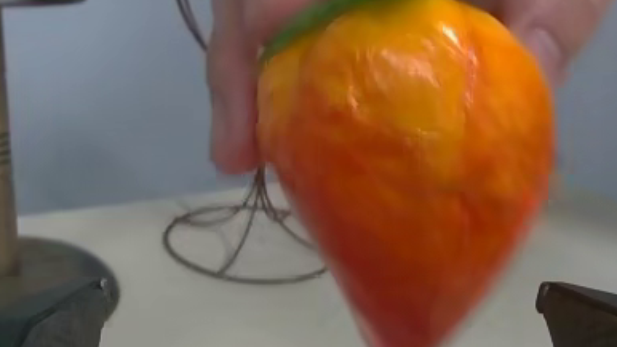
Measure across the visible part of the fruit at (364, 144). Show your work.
True size ≈ 4.9 cm
Opposite edges: (258, 134), (552, 164)
Apparent size = sqrt((552 - 258)^2 + (164 - 134)^2) = 296 px
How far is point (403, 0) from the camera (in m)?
0.097
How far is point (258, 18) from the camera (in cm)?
12.5
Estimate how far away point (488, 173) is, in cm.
9.3
